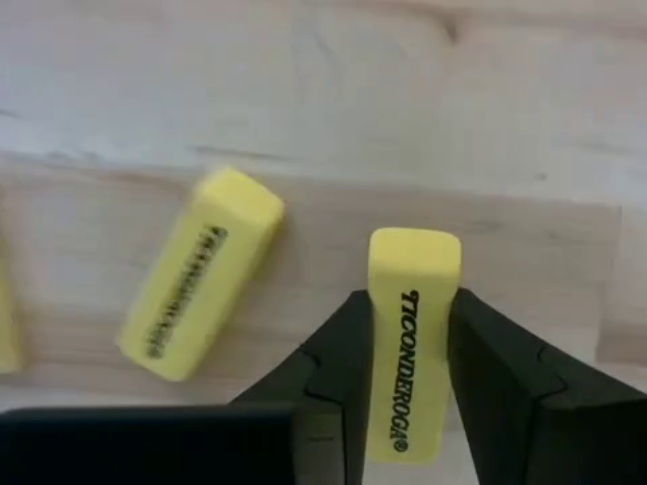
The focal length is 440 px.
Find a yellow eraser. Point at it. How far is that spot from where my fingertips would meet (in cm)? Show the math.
Where the fingertips would meet: pixel (418, 313), depth ≈ 10.9 cm
Yellow eraser: pixel (229, 221), depth ≈ 11.2 cm
Ahead = object depth - fingertip depth = 11.2 - 10.9 = 0.3 cm
Right of the fingertips ≈ -4.8 cm
Down from the fingertips ≈ -2.3 cm
Distance = sqrt(ahead^2 + right^2 + down^2) = sqrt(0.3^2 + (-4.8)^2 + (-2.3)^2) = 5.3 cm
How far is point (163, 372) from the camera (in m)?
0.120
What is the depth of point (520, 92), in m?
0.113
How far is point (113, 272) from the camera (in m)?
0.129
